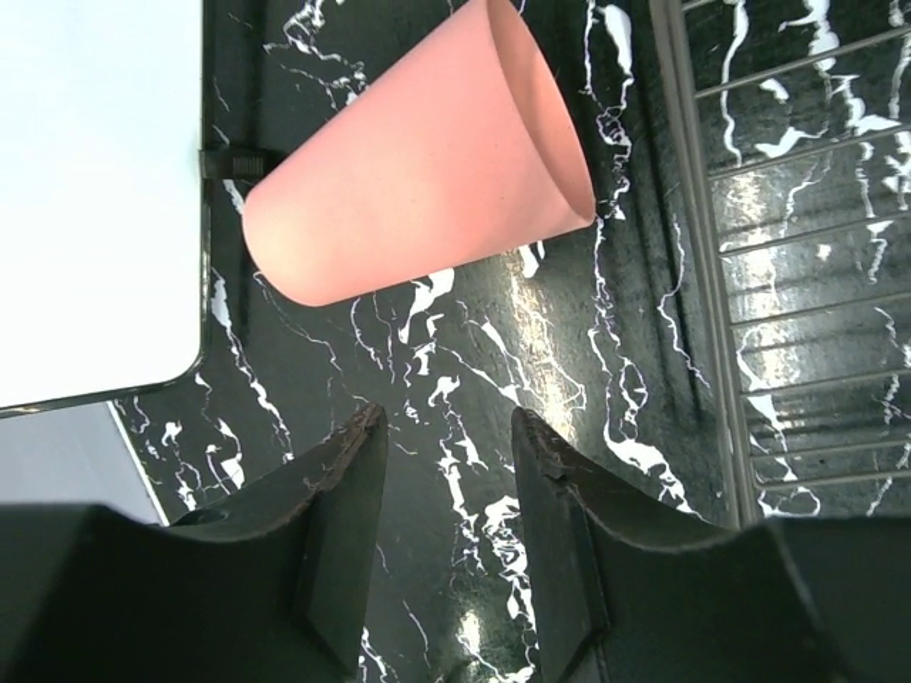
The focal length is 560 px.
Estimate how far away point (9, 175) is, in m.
0.22
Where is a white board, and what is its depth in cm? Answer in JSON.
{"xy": [100, 74], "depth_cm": 22.5}
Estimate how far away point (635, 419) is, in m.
0.27
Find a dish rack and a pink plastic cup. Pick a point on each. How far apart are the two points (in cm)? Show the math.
Dish rack: pixel (827, 456), depth ≈ 25.4 cm
Pink plastic cup: pixel (450, 167), depth ≈ 17.8 cm
Difference in the image plane ≈ 20.4 cm
Depth difference = 25.4 - 17.8 = 7.6 cm
Straight-line distance = √(difference in the image plane² + depth difference²) = √(20.4² + 7.6²) = 21.8 cm
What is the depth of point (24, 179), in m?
0.22
